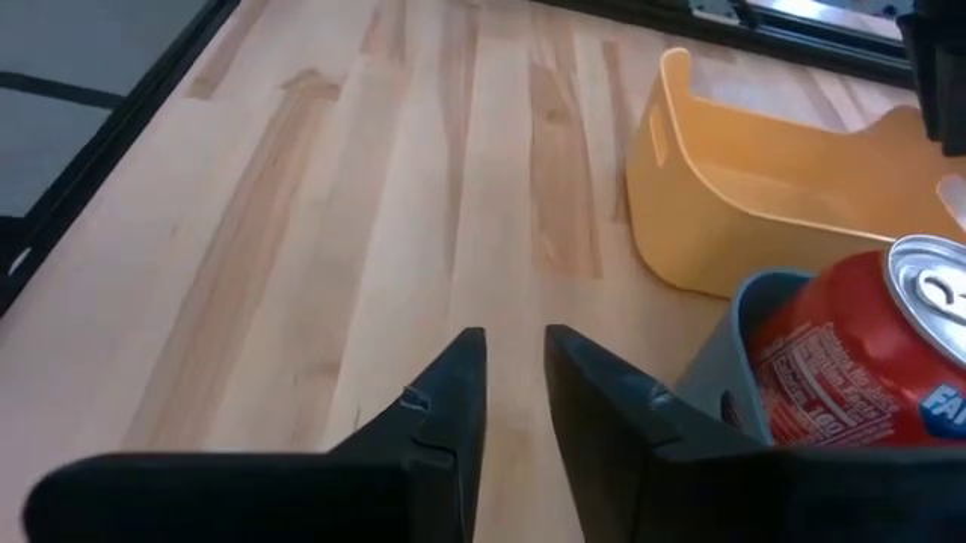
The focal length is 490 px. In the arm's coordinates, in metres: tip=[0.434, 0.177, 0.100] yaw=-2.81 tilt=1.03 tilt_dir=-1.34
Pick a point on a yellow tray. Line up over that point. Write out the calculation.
Yellow tray: at (762, 190)
Going straight down, the gripper lands at: (460, 486)
Error right in the image ≈ 0.213 m
Error up in the image ≈ 0.211 m
Image right, in the arm's axes = (cos(yaw), sin(yaw)) = (cos(-2.81), sin(-2.81)) = (-0.946, -0.326)
Image up, in the arm's axes = (-sin(yaw), cos(yaw)) = (0.326, -0.946)
Move = error right · image right + error up · image up = 0.213 · (-0.946, -0.326) + 0.211 · (0.326, -0.946) = (-0.133, -0.269) m
Target = tip + move = (0.434, 0.177) + (-0.133, -0.269) = (0.301, -0.092) m
Distance to move = √((-0.133)² + (-0.269)²) = 0.300 m
Lined up to begin with (within 0.02 m)? 0.300 ≥ 0.02, so no
